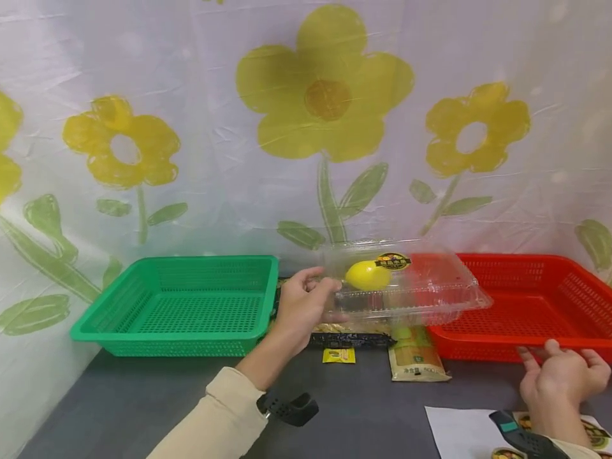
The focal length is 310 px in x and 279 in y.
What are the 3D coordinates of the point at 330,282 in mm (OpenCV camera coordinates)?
(34, 80, 424)

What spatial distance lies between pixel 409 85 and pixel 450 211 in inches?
11.95

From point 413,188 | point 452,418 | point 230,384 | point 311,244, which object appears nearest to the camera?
point 230,384

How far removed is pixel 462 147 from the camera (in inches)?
22.81

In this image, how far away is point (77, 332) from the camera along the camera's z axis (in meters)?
0.541

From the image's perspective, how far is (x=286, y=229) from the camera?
0.681 m

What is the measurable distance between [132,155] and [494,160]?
67.0 centimetres

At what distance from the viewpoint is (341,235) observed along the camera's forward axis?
69.5cm

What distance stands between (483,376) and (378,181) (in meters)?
0.420

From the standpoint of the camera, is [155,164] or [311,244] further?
[311,244]

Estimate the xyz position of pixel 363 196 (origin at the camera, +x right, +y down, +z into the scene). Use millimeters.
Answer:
(117, -74, 631)

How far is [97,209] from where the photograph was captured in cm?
57.6

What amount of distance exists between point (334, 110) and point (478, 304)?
39.2cm

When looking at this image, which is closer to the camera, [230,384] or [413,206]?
[230,384]

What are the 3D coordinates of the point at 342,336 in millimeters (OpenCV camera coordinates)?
(70, 227, 592)

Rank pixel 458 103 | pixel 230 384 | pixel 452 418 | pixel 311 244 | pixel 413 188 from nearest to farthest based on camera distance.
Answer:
pixel 230 384 → pixel 452 418 → pixel 458 103 → pixel 413 188 → pixel 311 244

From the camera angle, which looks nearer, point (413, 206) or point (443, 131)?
point (443, 131)

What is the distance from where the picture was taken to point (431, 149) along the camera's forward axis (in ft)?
1.908

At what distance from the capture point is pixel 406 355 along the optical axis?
566 millimetres

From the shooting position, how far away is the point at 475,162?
602mm

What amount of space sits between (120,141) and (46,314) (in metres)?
0.344

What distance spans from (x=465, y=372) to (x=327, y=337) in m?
0.242

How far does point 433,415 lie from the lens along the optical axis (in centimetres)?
47.9
